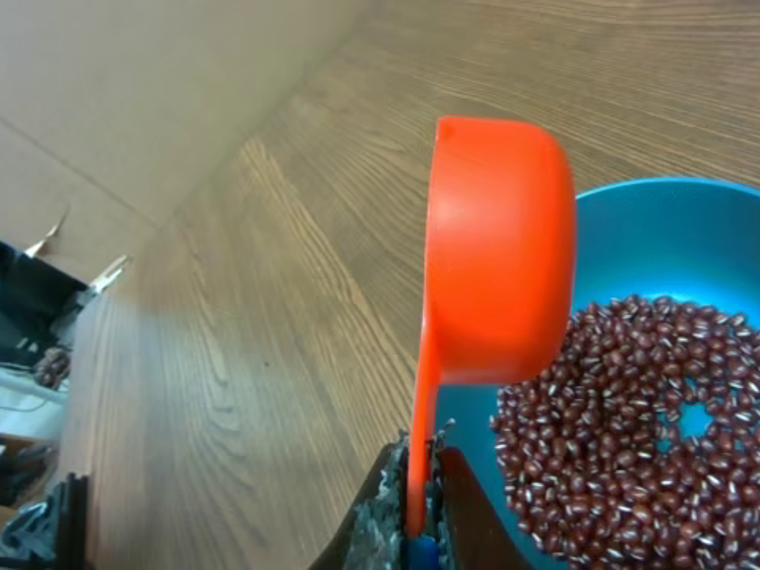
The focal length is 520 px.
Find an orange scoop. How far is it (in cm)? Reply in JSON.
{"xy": [499, 231], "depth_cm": 9.6}
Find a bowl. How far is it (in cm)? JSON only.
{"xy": [697, 239], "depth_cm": 21.9}
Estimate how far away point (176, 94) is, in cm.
77.9
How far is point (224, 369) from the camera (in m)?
0.515
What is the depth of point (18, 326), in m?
3.294
